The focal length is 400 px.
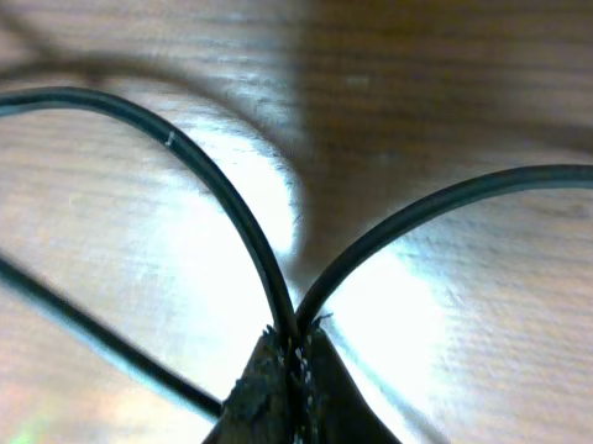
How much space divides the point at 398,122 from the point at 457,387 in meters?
0.083

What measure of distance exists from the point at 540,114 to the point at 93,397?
7.02 inches

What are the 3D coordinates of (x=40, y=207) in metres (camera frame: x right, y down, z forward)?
(-0.073, -0.004, 0.110)

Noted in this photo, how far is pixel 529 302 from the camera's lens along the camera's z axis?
0.100 m

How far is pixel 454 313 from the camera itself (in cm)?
10.5

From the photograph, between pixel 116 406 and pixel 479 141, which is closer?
pixel 479 141

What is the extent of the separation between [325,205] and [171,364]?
0.085 meters

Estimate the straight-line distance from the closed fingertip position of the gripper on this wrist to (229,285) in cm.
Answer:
2.9

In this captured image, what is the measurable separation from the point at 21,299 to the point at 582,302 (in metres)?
0.166

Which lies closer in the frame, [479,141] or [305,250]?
[479,141]

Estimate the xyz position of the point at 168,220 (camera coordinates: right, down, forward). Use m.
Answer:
(-0.034, -0.001, 0.105)

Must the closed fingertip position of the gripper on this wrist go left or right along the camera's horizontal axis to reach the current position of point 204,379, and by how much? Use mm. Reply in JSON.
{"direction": "left", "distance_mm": 29}

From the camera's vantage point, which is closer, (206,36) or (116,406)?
(206,36)

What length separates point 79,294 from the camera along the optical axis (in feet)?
0.416

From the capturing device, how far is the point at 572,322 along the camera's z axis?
0.101 metres

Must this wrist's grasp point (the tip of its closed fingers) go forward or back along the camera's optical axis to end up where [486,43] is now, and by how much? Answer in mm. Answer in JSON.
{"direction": "back", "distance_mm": 23}

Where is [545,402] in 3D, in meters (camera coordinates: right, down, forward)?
(0.071, 0.052, 0.116)

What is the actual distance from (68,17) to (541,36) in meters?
0.092

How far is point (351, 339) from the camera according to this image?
0.116 metres

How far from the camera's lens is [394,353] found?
0.381 feet

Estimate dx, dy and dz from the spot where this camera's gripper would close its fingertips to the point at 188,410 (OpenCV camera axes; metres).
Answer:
(-0.038, 0.037, 0.055)

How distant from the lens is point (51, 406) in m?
0.169

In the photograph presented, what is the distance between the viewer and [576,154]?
8.0 cm

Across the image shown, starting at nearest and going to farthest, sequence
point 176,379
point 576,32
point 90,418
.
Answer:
point 576,32, point 176,379, point 90,418

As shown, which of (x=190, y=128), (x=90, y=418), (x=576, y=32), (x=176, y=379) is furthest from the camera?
(x=90, y=418)

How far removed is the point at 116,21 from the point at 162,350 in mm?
101

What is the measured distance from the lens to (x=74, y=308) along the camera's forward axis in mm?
131
